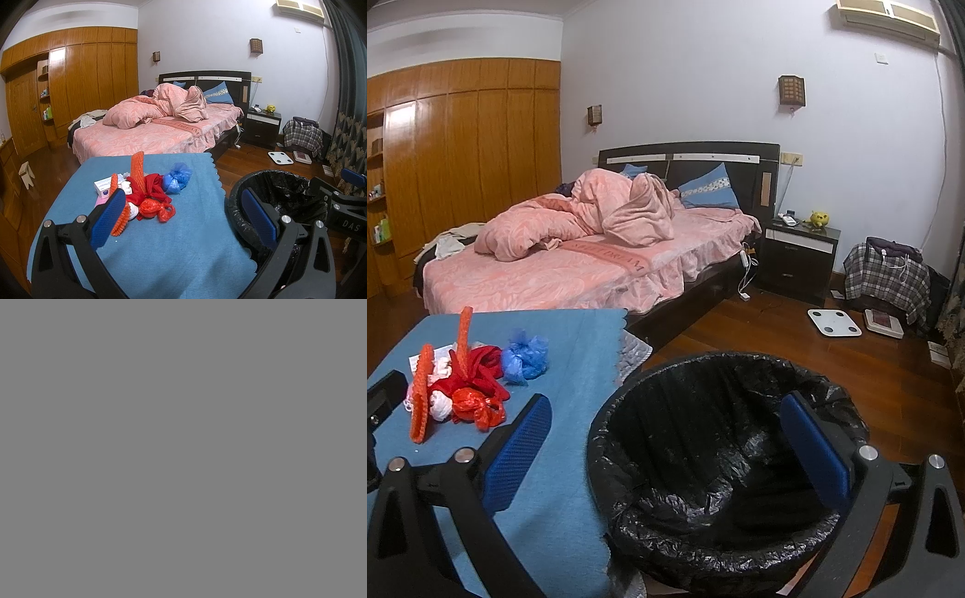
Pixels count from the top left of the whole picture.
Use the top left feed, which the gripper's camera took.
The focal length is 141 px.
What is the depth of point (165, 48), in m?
2.477
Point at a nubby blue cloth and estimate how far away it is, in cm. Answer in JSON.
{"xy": [161, 241], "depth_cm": 26.2}
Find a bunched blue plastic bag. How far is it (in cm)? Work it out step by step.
Position in the image: (177, 178)
Edges: (169, 172), (185, 187)
Span in the image = sqrt((185 - 169)**2 + (187 - 172)**2) = 22 px
Real span ~ 6.6 cm
Depth = focal length * real span / span in the image = 141 * 6.6 / 22 = 42.3 cm
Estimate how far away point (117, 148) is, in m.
0.777
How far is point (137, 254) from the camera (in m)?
0.226
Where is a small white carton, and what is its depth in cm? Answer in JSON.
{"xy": [102, 185], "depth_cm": 35.9}
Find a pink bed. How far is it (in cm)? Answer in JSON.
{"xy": [142, 135], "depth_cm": 96.6}
